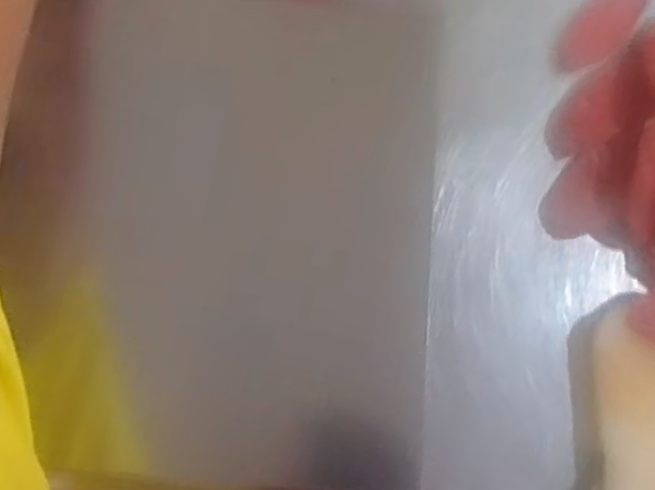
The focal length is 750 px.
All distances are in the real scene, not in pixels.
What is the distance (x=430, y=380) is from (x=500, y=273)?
3.19 inches

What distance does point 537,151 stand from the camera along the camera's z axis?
19.40 inches

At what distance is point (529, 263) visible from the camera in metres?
0.482

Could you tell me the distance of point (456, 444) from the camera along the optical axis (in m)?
0.470

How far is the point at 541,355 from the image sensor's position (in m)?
0.470

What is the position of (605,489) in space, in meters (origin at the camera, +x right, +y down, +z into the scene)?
(0.163, 0.143, 0.451)

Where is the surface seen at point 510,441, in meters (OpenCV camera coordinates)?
(0.112, 0.119, 0.466)

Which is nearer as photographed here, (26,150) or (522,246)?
(26,150)

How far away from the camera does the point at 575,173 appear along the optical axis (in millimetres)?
486

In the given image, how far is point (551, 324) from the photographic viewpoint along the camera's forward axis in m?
0.475

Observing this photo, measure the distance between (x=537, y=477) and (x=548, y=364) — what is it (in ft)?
0.220

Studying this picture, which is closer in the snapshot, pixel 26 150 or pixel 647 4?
pixel 26 150

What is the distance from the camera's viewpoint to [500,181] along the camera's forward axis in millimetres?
491

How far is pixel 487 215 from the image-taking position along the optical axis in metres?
0.487

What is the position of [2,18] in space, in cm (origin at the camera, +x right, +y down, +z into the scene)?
(-15.5, -10.8, 35.4)

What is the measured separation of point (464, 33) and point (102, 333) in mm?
303

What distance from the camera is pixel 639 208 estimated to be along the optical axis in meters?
0.466

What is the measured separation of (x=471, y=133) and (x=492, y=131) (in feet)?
0.046

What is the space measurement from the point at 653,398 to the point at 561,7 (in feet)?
0.857
